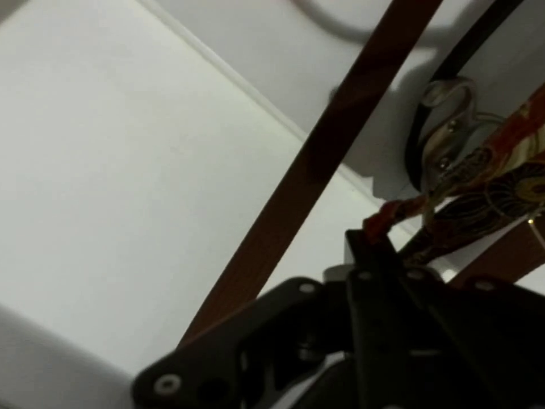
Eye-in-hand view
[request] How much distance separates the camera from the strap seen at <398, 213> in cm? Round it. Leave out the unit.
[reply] 15
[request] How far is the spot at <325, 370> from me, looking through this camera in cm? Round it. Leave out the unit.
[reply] 9
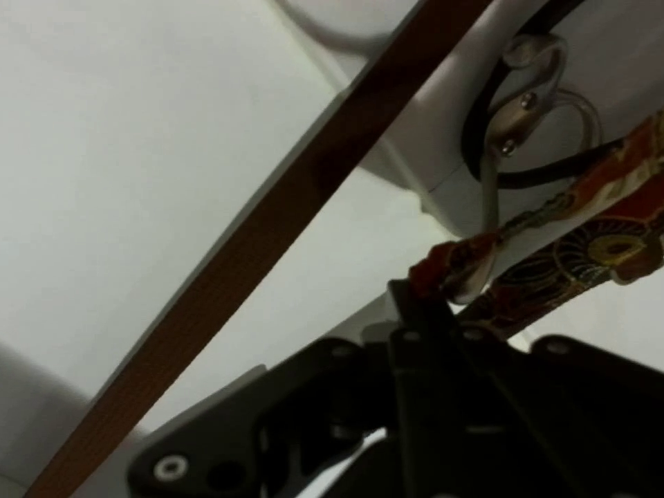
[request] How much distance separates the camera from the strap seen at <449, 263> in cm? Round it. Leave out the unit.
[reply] 16
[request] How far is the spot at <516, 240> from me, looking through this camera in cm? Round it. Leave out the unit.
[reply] 15
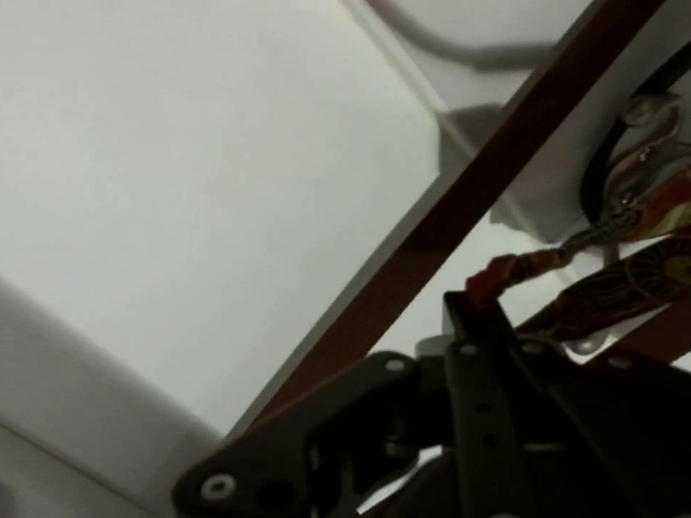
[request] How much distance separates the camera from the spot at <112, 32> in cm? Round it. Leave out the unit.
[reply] 19
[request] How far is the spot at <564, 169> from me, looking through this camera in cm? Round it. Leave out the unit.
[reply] 21
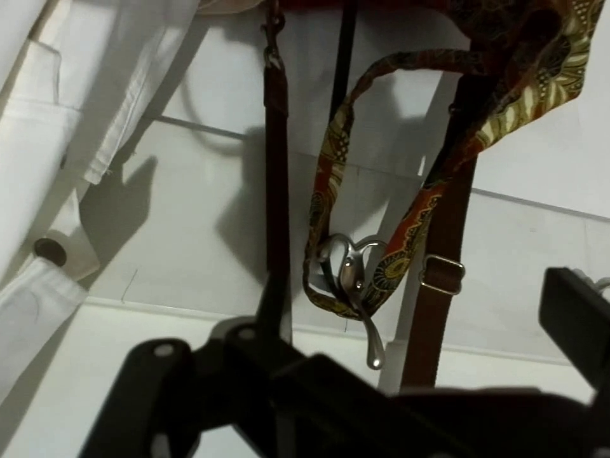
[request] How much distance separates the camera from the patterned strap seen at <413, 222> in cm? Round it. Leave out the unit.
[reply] 33
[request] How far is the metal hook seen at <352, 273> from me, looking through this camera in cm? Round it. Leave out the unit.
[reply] 35
